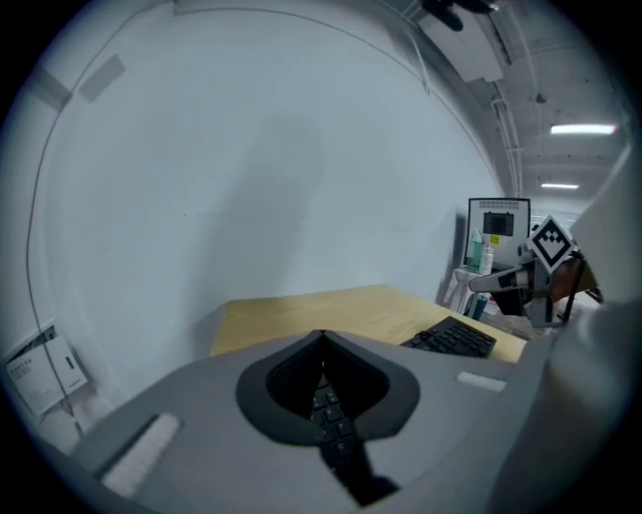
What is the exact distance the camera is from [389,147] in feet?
1.749

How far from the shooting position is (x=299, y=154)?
15.68 inches

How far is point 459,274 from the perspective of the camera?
2.624 feet

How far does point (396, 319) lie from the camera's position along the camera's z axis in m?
0.353

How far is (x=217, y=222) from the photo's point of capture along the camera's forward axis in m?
0.341

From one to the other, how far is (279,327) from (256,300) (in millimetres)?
139

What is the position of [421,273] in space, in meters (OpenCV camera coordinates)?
(0.570, 0.098, 0.764)

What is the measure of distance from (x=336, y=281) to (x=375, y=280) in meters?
0.190

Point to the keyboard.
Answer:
[456, 339]

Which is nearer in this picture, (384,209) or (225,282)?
(225,282)

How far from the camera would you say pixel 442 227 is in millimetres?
813

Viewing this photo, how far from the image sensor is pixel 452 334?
0.227 metres

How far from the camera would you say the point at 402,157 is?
573 mm

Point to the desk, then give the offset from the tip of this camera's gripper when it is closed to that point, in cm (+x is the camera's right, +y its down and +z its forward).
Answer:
(311,305), offset (-3.5, 8.4, 29.9)

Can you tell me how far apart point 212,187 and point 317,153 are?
321 mm

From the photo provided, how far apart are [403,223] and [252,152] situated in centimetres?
64.4

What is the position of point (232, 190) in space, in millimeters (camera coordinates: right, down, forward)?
(-232, -173, 343)

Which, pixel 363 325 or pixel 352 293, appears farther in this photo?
pixel 352 293
